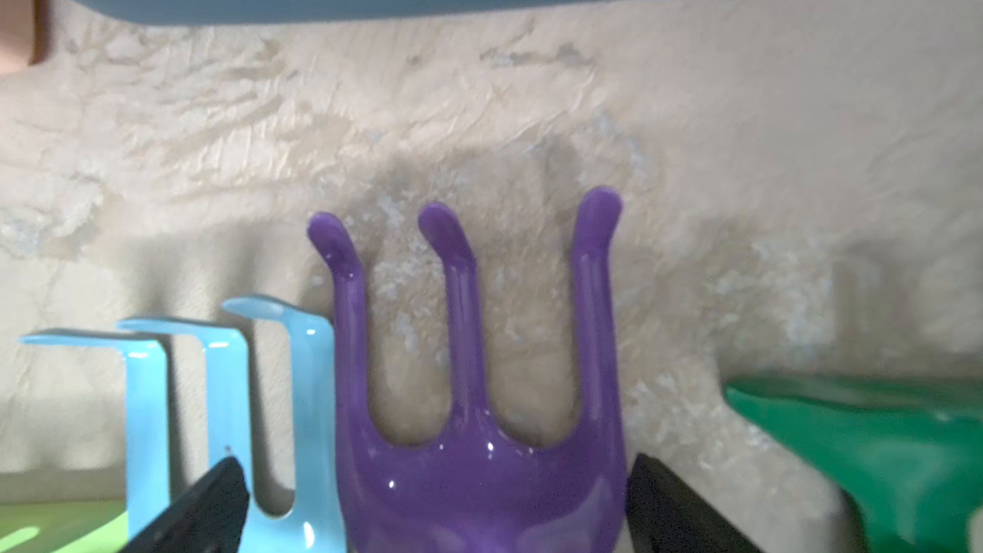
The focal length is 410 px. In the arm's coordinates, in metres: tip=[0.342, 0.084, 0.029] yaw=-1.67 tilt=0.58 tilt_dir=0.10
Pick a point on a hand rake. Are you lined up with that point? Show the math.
Hand rake: pixel (478, 505)
Spot straight below the gripper: (444, 481)
Error right in the image ~ 0.008 m
Error up in the image ~ -0.003 m
Image right, in the arm's axes = (cos(yaw), sin(yaw)) = (cos(-1.67), sin(-1.67)) = (-0.099, -0.995)
Image up, in the arm's axes = (-sin(yaw), cos(yaw)) = (0.995, -0.099)
Move = error right * image right + error up * image up = 0.008 * (-0.099, -0.995) + (-0.003) * (0.995, -0.099) = (-0.004, -0.008) m
Goal = tip + move = (0.342, 0.084) + (-0.004, -0.008) = (0.338, 0.076) m
Length of the move = sqrt((-0.004)**2 + (-0.008)**2) = 0.009 m
Lined up (within 0.02 m)? 0.009 < 0.02, so yes
